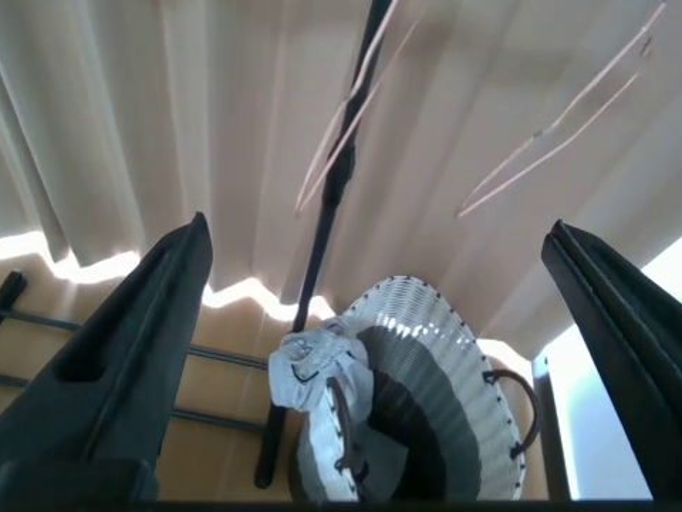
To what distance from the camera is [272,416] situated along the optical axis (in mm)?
1074

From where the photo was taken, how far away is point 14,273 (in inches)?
44.25

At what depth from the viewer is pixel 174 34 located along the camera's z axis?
0.736 m

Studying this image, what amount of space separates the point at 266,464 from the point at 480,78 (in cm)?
88.5

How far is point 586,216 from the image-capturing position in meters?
0.992

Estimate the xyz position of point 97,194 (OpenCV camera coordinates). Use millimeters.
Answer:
(-545, -138, 1038)

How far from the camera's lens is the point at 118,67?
0.742 m

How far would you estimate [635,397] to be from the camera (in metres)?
0.128

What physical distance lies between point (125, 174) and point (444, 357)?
28.89 inches

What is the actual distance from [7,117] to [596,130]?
3.562 ft

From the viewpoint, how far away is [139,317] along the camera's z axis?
136mm

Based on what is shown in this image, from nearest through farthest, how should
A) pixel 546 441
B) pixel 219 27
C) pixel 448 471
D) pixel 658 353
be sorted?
1. pixel 658 353
2. pixel 219 27
3. pixel 448 471
4. pixel 546 441

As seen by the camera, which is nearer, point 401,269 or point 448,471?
point 448,471

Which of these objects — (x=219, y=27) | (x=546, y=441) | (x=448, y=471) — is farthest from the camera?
(x=546, y=441)

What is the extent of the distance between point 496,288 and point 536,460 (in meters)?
0.460

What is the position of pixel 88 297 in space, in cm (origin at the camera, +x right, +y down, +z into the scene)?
(-62.1, 10.4, 114.3)

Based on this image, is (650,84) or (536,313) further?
(536,313)

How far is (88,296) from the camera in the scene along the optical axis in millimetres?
1143

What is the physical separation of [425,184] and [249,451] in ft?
2.315

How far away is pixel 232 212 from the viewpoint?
105.5cm

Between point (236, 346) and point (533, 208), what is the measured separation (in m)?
0.775

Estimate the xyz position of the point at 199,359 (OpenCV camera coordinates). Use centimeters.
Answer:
(-33.7, 24.7, 110.9)

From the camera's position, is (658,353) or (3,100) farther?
(3,100)
